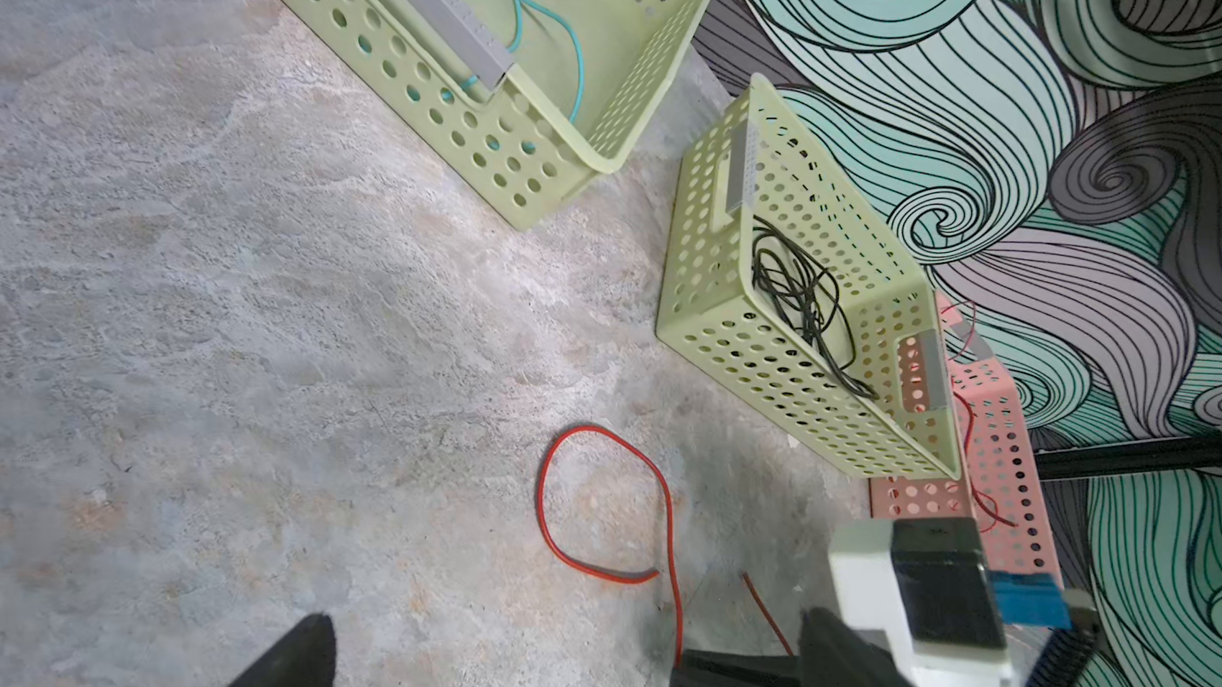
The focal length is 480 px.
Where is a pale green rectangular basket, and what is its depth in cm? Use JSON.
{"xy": [716, 321], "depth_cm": 30.8}
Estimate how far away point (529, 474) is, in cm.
25.7
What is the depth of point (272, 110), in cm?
23.1
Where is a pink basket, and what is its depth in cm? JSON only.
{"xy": [999, 462], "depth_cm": 56.0}
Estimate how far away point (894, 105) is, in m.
0.52
